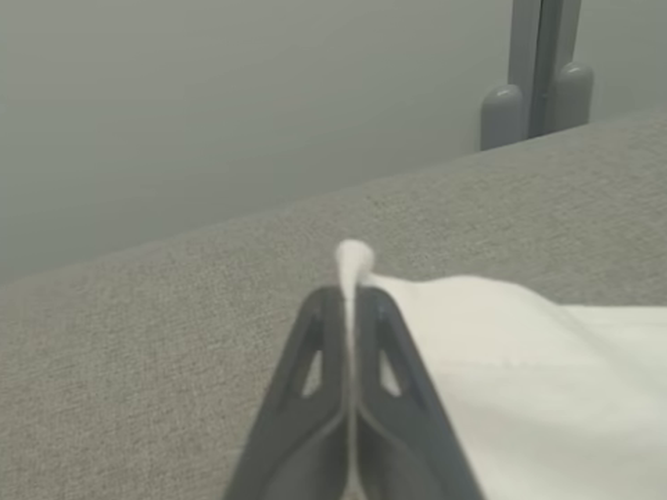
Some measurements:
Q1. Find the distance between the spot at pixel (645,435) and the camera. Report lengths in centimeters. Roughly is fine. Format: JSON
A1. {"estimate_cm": 16}

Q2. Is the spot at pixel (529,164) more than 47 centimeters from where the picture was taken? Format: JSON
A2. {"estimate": false}

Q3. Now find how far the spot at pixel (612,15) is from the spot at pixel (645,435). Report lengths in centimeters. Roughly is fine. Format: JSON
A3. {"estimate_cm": 53}

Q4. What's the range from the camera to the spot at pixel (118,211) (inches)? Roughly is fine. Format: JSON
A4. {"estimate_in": 21}

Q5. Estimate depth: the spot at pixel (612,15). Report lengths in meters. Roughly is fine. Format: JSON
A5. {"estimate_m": 0.59}

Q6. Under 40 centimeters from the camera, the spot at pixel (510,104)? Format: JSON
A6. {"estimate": false}

